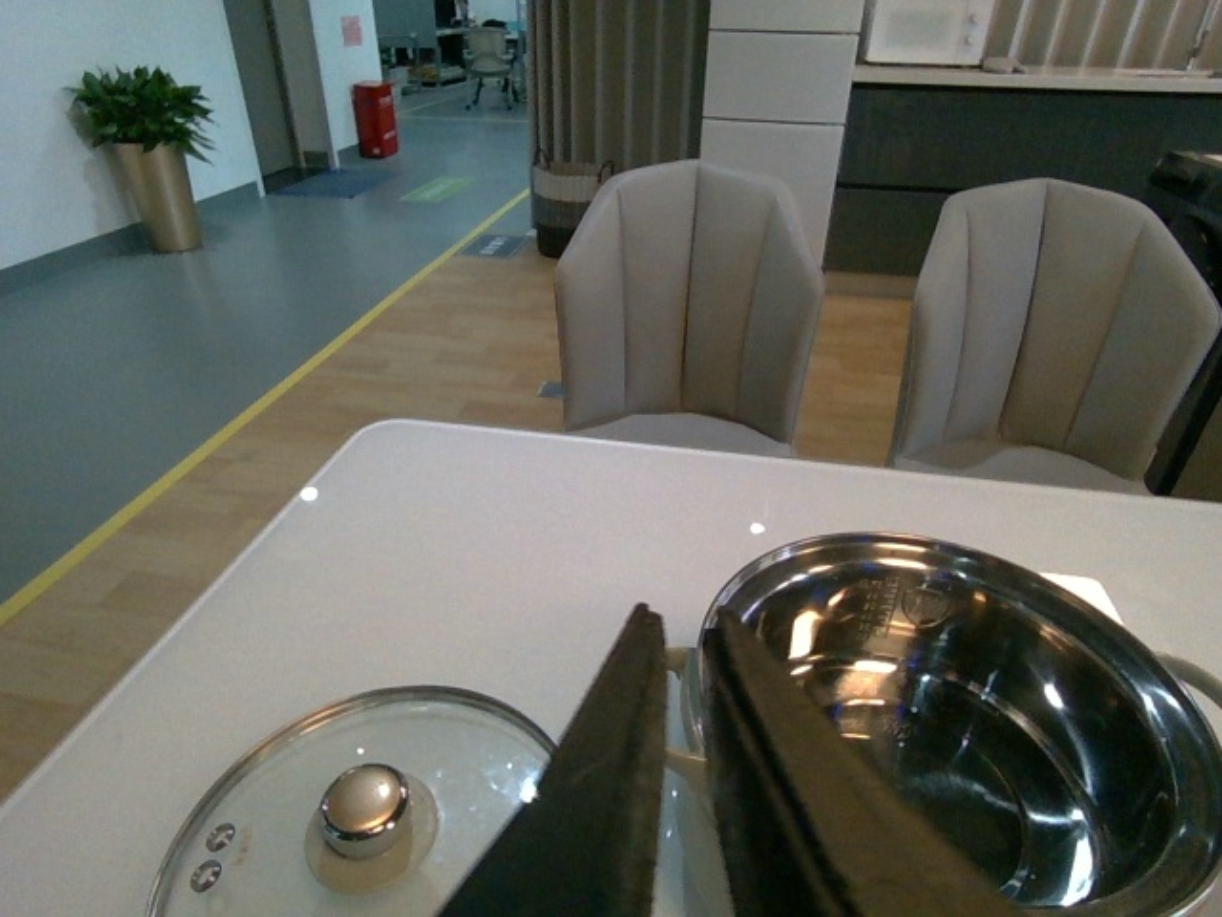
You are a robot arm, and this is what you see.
If this photo were mirrored left to right, would the part of the pot at (1020, 717) end up on the right half?
=> no
Drag the shiny beige knob horizontally toward the nearest side edge of the frame. Which of its sides is at the front, right or left?
=> left
